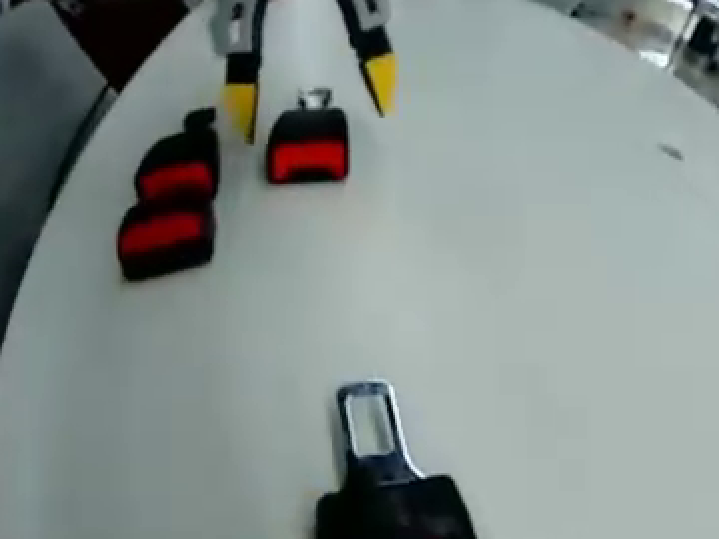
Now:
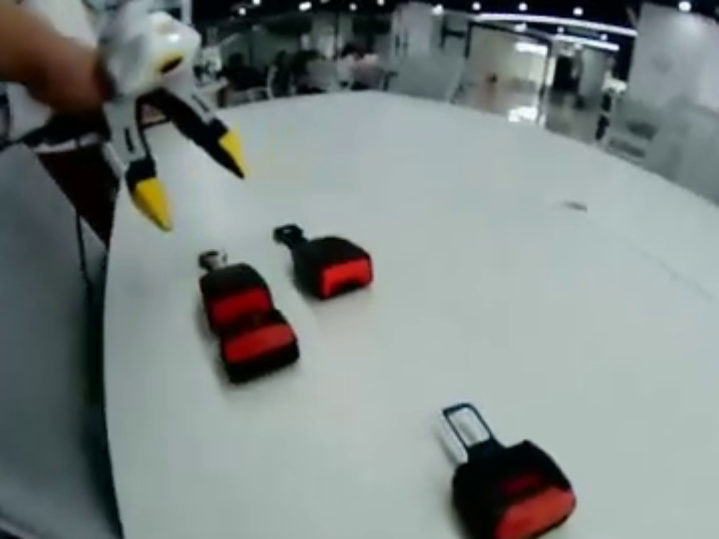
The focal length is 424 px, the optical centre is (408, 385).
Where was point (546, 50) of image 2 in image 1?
[691, 7]
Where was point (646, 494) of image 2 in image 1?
out of view
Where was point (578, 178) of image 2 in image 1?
[687, 128]
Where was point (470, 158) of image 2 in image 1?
[567, 68]
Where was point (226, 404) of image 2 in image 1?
[114, 305]
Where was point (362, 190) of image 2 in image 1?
[417, 67]
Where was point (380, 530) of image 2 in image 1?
[199, 529]
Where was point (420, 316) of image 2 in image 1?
[398, 231]
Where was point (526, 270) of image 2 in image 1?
[578, 207]
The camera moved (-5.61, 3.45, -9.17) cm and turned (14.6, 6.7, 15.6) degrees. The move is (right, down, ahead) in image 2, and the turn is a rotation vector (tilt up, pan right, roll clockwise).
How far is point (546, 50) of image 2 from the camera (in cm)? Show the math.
In image 1: (691, 7)
Lens distortion: too large to triangulate
Depth by eye ≈ 399.4 cm
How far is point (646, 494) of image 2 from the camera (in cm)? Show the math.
In image 1: out of view, so can't triangulate
Depth by eye ≈ 21.9 cm
